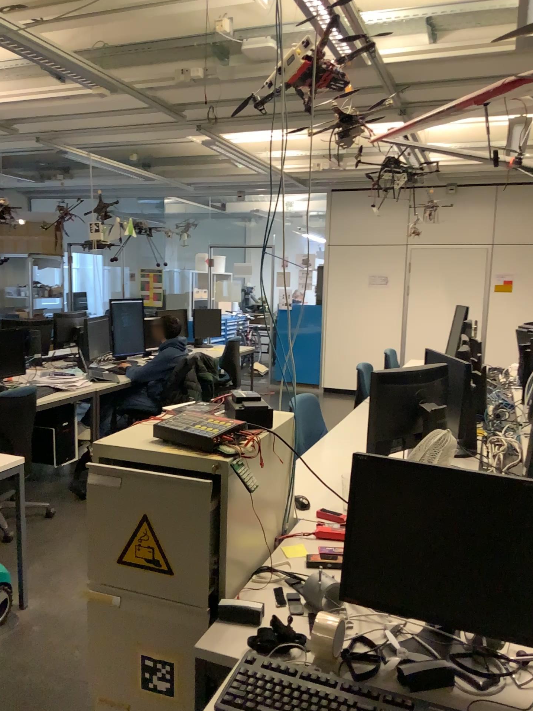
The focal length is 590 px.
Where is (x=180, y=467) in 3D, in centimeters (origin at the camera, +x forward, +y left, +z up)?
(153, 22, -29)

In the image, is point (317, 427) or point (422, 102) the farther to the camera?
point (422, 102)

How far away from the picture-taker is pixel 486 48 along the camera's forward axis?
3.34 meters

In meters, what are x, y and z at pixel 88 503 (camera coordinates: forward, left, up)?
(1.62, 0.49, -0.40)

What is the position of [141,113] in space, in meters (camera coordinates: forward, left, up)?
(4.49, 0.95, 1.85)

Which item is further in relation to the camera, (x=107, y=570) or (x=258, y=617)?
(x=107, y=570)

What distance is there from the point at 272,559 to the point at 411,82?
3067 mm

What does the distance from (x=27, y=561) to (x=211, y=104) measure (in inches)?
124

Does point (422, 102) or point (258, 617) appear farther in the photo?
point (422, 102)

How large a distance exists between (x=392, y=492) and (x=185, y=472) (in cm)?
52

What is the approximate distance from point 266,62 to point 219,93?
0.44m

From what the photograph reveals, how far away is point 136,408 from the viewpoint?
450 cm

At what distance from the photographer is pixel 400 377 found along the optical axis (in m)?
2.41

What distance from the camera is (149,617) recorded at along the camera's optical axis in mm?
1574

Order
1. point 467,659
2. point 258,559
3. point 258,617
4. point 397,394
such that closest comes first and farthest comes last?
point 467,659, point 258,617, point 258,559, point 397,394

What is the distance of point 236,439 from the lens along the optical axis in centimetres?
167

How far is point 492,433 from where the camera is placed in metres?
3.76

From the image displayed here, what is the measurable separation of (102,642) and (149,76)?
11.6ft

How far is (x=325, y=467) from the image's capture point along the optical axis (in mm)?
2616

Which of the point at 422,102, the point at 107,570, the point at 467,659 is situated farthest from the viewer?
the point at 422,102

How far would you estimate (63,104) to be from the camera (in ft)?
14.6

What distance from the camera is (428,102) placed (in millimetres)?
3669

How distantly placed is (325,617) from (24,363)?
150 inches
